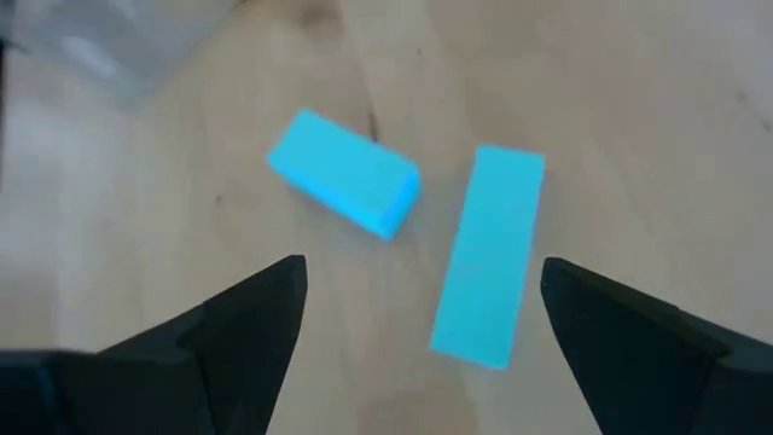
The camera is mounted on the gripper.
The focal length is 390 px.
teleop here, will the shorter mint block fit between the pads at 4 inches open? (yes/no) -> yes
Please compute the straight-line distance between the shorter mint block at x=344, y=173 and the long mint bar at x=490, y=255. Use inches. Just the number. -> 2.9
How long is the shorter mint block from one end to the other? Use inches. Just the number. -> 2.8
